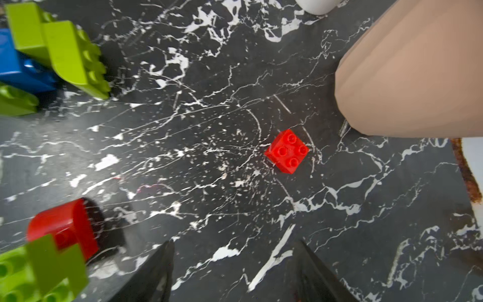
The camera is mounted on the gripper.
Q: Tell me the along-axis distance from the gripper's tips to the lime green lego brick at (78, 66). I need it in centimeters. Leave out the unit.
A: 8
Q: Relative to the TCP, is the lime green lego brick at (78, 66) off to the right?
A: No.
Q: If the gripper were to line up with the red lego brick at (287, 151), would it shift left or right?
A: right
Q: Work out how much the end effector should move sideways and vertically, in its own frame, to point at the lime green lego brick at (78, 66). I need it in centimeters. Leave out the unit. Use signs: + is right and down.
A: (-12, -9)
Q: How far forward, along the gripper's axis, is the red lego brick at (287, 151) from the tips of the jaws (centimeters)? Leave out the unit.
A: 9
